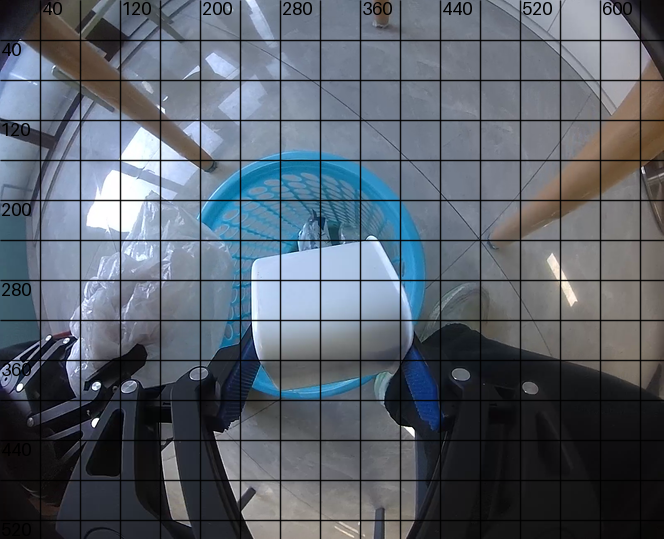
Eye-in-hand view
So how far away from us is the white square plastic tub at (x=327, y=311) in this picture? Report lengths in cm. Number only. 9
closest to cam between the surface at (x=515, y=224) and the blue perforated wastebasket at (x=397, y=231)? blue perforated wastebasket at (x=397, y=231)
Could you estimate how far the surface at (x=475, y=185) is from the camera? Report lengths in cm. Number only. 44
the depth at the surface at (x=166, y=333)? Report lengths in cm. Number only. 13
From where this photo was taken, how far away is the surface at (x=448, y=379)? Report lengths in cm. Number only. 7
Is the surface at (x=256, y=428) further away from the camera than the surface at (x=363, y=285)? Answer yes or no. Yes
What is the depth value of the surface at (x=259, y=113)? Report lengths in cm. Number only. 53
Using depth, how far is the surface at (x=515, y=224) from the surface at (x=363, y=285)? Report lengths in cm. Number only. 34
